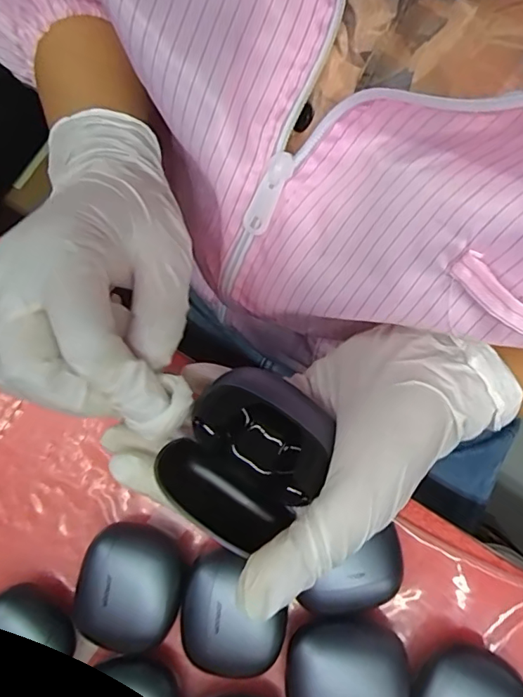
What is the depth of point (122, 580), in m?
0.235
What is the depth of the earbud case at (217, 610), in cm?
24.7
